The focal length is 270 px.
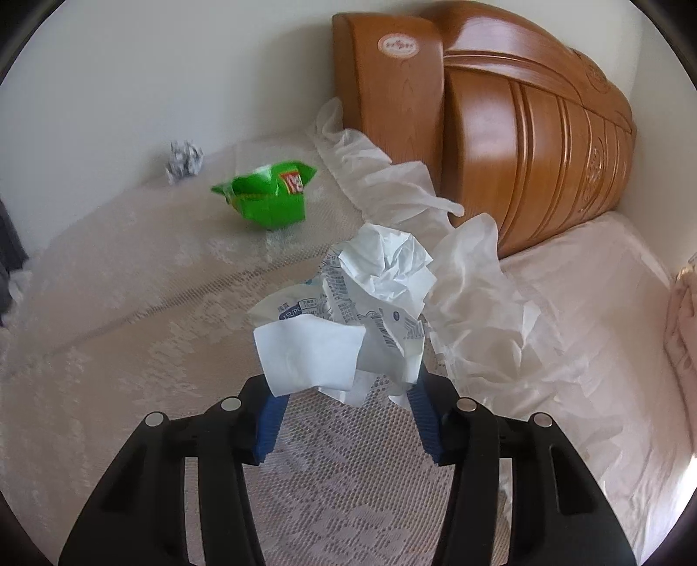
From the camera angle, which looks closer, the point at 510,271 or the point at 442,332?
the point at 442,332

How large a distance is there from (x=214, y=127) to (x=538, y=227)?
745 millimetres

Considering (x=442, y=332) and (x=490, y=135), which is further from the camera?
(x=490, y=135)

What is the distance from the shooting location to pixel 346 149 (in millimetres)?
295

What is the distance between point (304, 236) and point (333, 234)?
2.3 cm

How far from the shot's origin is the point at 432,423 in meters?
0.074

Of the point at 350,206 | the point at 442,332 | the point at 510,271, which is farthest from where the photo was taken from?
the point at 510,271

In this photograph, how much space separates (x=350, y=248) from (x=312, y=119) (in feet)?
1.193

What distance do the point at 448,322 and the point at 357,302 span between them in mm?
79

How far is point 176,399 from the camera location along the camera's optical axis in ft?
0.451

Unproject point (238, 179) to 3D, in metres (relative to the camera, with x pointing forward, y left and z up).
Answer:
(0.183, 0.084, 0.083)

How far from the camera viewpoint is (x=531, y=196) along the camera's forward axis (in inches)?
17.82

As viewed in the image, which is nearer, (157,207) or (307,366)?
(307,366)

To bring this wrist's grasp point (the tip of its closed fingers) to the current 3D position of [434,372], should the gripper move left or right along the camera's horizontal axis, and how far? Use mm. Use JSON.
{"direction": "right", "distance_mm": 50}

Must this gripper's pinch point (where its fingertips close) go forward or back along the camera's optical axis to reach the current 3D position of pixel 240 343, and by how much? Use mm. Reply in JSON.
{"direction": "forward", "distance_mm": 32}

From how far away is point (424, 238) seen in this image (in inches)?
7.67

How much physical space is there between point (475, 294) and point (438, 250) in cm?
4.0

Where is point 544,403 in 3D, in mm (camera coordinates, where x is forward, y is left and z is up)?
(115, -115, -68)

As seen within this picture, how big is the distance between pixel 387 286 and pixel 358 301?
18mm

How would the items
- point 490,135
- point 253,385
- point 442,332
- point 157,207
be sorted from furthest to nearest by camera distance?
point 490,135
point 157,207
point 442,332
point 253,385

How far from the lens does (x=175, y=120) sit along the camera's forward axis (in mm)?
286

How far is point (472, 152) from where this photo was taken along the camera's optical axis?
0.343 meters

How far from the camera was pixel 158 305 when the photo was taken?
179 millimetres

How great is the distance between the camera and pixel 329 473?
0.383 ft

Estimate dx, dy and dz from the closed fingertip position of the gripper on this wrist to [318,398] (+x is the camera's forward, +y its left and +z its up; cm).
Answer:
(1.3, 1.8, -2.7)

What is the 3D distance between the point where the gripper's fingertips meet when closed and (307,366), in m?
0.043

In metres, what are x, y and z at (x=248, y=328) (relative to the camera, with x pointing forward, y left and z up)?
(0.168, 0.066, -0.028)
